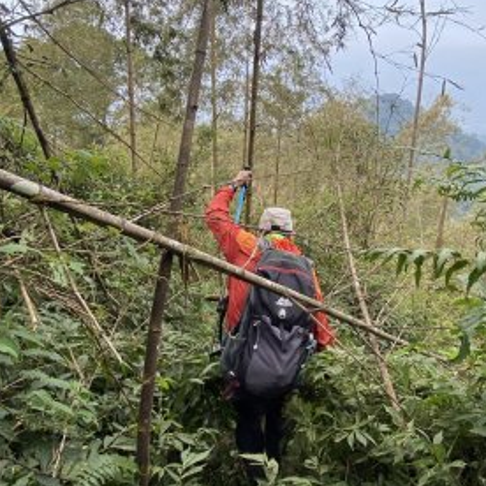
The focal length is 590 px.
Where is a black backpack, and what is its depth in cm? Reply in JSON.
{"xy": [272, 330], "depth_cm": 265.7}
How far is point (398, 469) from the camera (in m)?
2.201
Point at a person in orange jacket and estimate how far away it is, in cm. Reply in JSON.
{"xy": [247, 257], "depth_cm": 288.5}
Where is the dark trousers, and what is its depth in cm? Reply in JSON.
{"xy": [259, 428], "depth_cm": 280.6}
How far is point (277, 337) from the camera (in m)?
2.657
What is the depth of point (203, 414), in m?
2.928
